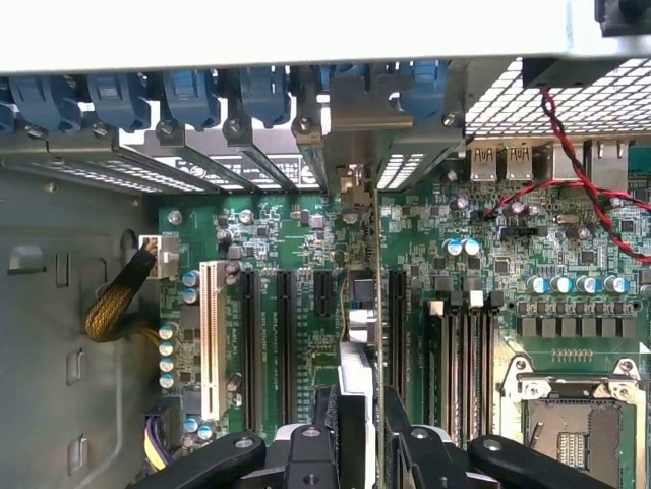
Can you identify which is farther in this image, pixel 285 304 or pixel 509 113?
pixel 285 304

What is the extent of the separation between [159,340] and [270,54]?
20.2 centimetres

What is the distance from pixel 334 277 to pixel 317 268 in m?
0.011

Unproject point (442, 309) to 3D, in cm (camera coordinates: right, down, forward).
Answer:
(6.0, 3.0, 20.2)

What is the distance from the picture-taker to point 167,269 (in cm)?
21.7

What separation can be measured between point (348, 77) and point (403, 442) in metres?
0.096

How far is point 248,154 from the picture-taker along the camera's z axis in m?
0.134

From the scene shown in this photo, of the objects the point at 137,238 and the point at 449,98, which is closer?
the point at 449,98

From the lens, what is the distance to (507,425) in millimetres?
220

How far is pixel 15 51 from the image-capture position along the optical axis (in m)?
0.074

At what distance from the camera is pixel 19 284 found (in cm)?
14.4

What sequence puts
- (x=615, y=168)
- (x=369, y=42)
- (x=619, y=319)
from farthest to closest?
(x=619, y=319), (x=615, y=168), (x=369, y=42)

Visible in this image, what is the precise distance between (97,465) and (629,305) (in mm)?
283

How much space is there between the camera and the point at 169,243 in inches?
8.53

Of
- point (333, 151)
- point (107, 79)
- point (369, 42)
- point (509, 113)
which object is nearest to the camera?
point (369, 42)

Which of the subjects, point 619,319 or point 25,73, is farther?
point 619,319

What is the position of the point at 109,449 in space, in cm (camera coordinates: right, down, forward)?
(-10.7, 9.9, 19.6)

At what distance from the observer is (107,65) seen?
74 millimetres

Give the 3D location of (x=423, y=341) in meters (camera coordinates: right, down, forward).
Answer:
(0.055, 0.051, 0.223)

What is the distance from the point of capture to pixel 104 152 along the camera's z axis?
0.402ft

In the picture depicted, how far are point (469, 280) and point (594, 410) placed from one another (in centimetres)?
9.8

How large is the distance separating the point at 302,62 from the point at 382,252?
6.29 inches

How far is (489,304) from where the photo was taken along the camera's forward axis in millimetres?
205
